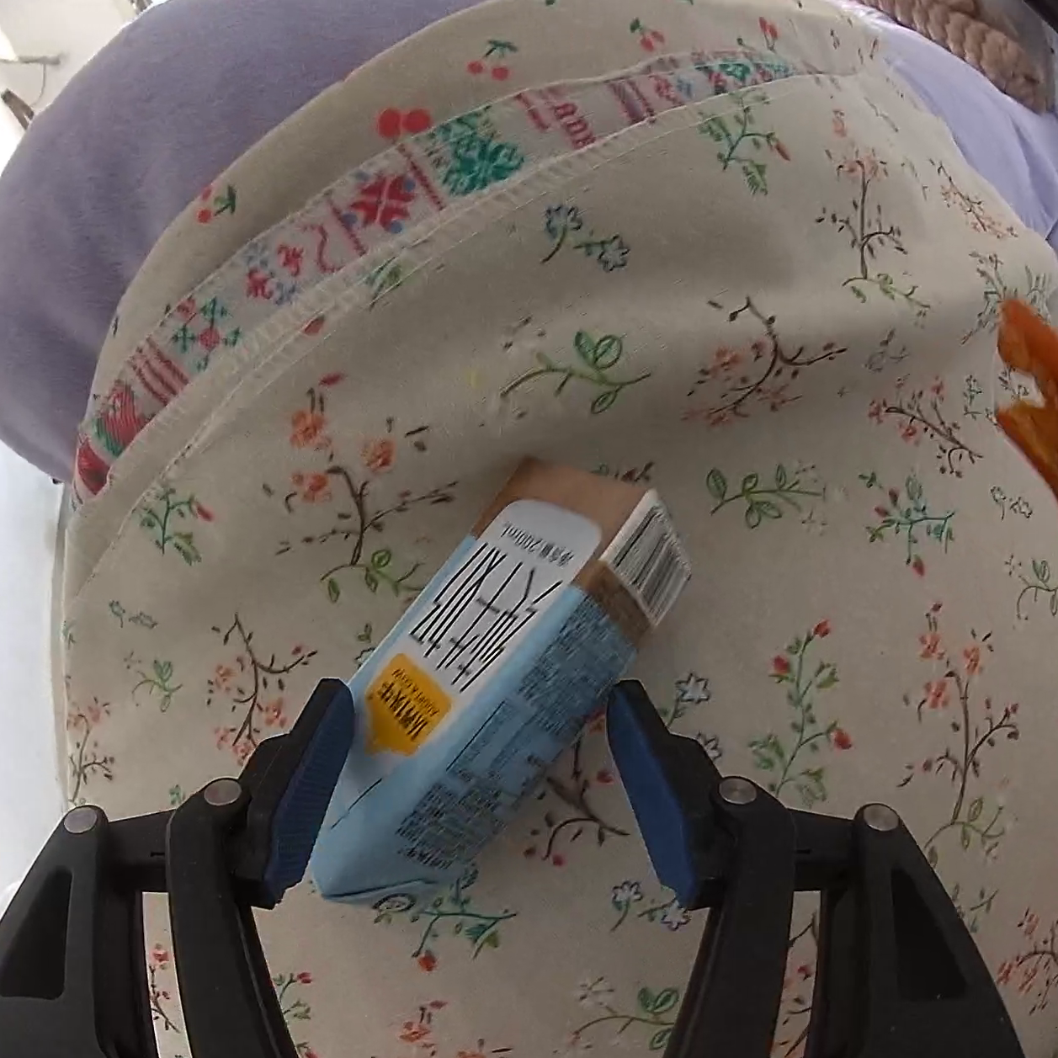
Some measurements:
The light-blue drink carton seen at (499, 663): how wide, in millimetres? Just about 50 mm.
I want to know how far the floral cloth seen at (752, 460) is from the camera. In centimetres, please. I'd estimate 15.8 cm.
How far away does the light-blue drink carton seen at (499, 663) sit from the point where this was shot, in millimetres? It's roughly 103 mm from the lens.
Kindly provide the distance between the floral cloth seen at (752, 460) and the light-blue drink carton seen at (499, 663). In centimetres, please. 11.7 cm or so.
